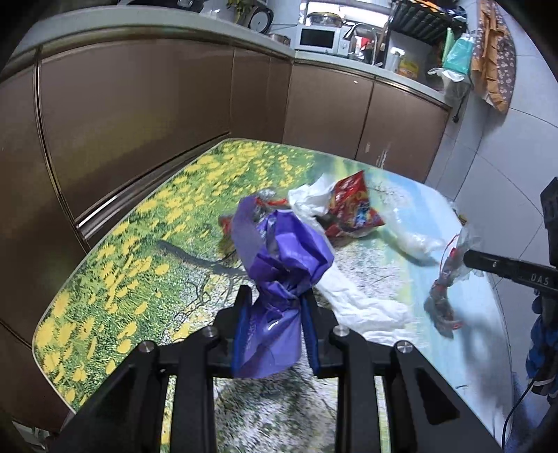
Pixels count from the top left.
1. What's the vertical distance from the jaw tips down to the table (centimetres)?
5.7 centimeters.
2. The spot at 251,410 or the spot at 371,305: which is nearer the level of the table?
The spot at 251,410.
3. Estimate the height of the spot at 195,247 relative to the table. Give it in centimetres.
0.0 centimeters.
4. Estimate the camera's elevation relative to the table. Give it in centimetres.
17.0 centimeters.
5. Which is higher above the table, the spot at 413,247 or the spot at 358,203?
The spot at 358,203.
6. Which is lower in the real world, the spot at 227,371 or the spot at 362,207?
The spot at 362,207.
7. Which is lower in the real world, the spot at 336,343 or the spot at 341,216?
The spot at 341,216.
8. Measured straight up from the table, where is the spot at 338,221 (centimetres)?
2.7 centimeters.
